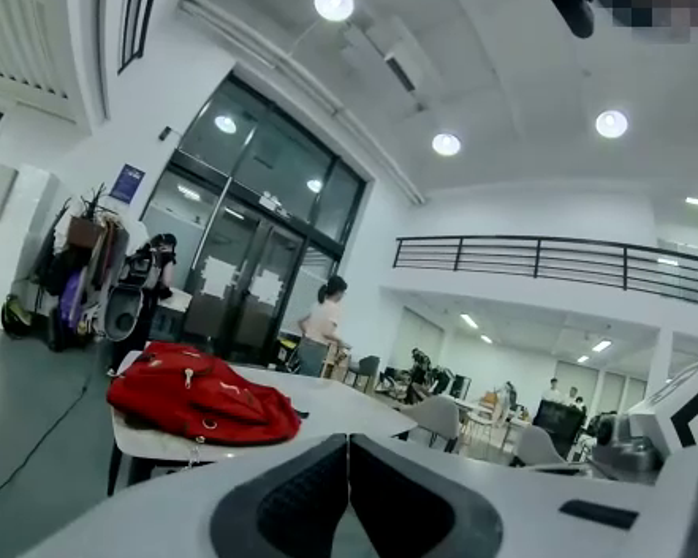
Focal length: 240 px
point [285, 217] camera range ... 3.99 meters
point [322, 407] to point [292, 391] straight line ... 0.16 meters
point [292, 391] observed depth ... 0.90 meters
